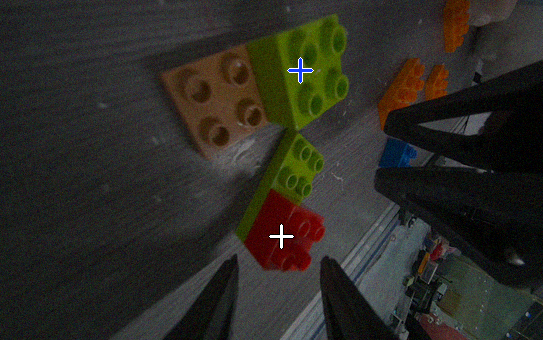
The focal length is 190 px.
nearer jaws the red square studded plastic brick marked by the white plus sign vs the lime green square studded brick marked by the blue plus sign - the red square studded plastic brick
